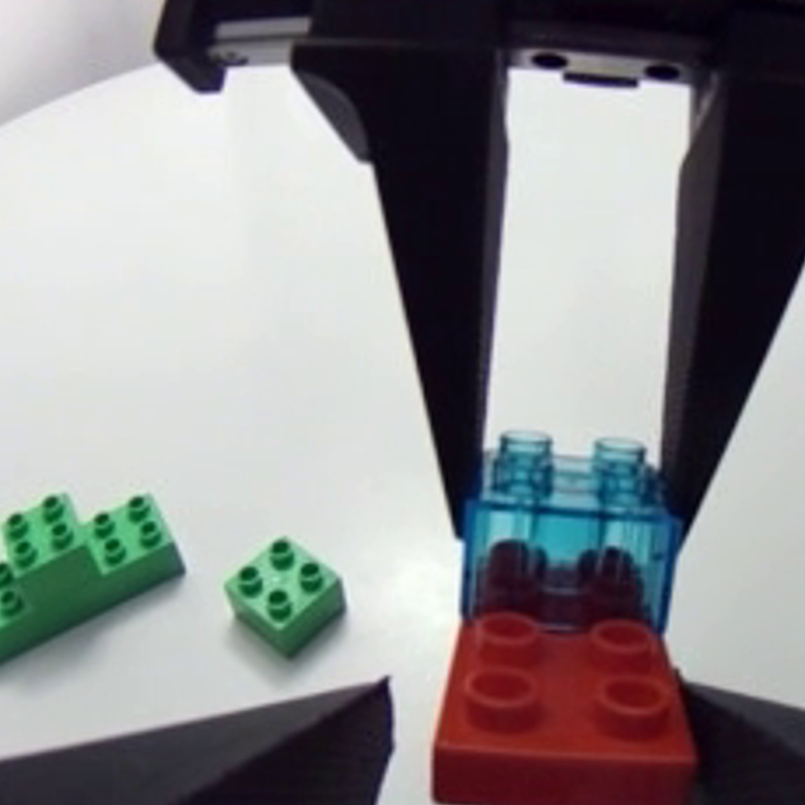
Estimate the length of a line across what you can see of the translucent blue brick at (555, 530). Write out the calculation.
Real size ≈ 3.2 cm
Edges: (465, 523), (678, 541)
Size in pixels = sqrt((678 - 465)^2 + (541 - 523)^2) = 214 px
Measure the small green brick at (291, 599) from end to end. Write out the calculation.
Real size ≈ 3.4 cm
Edges: (252, 560), (319, 627)
Size in pixels = sqrt((319 - 252)^2 + (627 - 560)^2) = 95 px
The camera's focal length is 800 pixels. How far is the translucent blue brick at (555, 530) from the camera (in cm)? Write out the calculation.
Distance from the camera = focal length * real size / size in pixels = 800 * 3.2 / 214 = 12.0 cm
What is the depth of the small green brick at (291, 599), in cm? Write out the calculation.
Distance from the camera = focal length * real size / size in pixels = 800 * 3.4 / 95 = 28.6 cm
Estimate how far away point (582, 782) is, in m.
0.090
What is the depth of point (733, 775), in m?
0.095
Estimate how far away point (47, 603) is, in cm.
25.9
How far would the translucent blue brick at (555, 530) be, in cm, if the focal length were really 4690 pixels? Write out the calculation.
Distance from the camera = focal length * real size / size in pixels = 4690 * 3.2 / 214 = 70.1 cm
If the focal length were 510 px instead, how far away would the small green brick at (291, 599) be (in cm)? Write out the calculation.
Distance from the camera = focal length * real size / size in pixels = 510 * 3.4 / 95 = 18.3 cm
